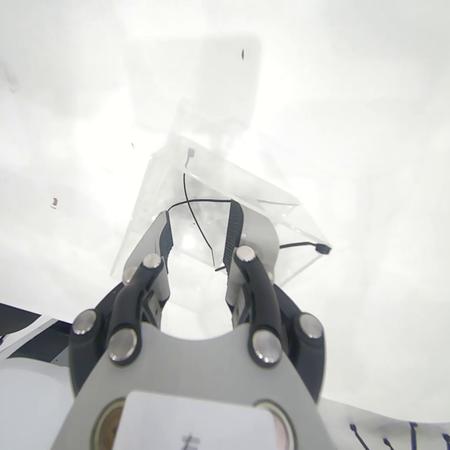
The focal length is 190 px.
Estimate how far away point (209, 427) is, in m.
0.044
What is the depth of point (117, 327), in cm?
6.1
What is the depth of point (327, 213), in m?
0.127
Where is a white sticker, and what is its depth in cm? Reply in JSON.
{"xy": [154, 421], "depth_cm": 4.6}
